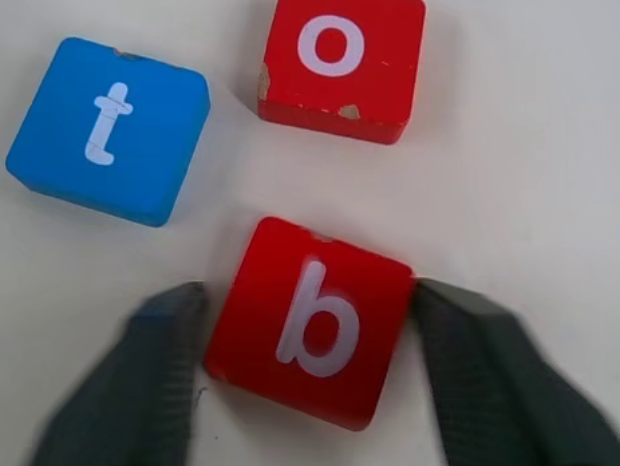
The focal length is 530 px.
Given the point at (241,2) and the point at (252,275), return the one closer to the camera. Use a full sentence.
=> Looking at the point at (241,2) and the point at (252,275), what sits nearer the lens is the point at (252,275).
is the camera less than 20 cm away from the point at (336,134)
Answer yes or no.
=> yes
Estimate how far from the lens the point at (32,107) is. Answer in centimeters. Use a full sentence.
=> The distance from the camera to the point at (32,107) comes out to 10.3 cm.
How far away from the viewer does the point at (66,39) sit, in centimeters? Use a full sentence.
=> The point at (66,39) lies at roughly 10.8 cm from the camera.
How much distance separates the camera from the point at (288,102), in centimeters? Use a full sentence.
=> Relative to the camera, the point at (288,102) sits at a depth of 10.8 cm.
